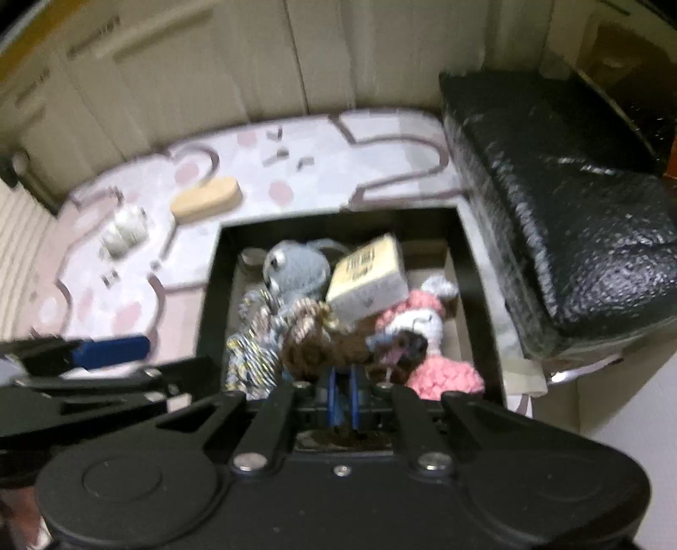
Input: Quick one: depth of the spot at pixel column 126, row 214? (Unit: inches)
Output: It's about 12.3 in away.
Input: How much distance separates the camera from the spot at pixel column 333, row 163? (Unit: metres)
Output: It's about 0.361 m away.
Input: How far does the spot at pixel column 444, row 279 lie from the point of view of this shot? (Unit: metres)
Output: Estimated at 0.252 m.
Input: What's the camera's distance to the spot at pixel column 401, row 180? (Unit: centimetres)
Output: I'd estimate 33.8 cm.
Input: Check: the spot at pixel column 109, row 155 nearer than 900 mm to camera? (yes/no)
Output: Yes.
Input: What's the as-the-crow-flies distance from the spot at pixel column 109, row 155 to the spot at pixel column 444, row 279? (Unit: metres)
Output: About 0.585 m apart.
